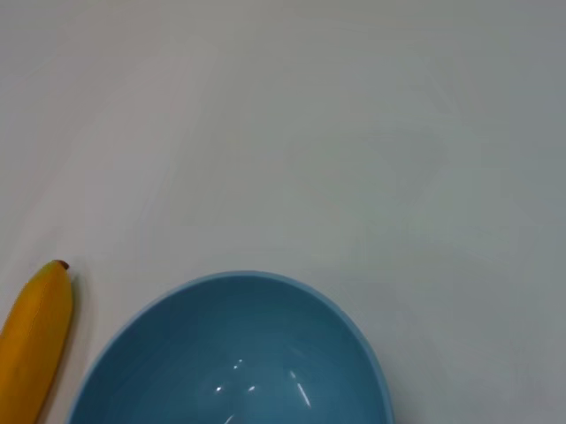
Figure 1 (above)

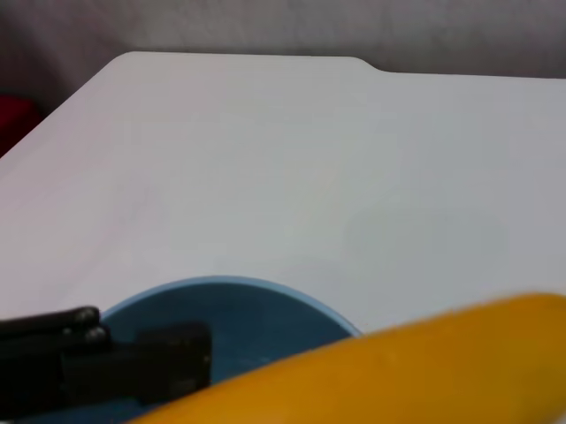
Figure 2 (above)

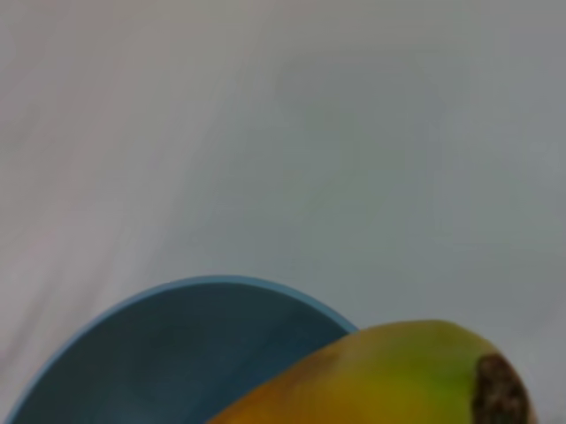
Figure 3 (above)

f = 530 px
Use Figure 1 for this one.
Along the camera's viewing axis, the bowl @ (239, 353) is 11.5 in out.
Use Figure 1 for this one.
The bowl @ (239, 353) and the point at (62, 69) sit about 15.4 in from each other.
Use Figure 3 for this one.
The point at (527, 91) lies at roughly 10.9 in from the camera.
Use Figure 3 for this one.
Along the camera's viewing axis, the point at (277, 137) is 12.1 in out.
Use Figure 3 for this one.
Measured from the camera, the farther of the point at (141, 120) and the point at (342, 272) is the point at (141, 120).
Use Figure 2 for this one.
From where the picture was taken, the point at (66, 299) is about 16.3 in away.
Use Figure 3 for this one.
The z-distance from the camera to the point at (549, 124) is 10.5 in.
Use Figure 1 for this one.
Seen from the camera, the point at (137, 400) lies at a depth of 10.7 in.
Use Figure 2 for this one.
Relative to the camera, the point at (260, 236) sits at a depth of 16.3 in.
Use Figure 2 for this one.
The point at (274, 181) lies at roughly 18.0 in from the camera.
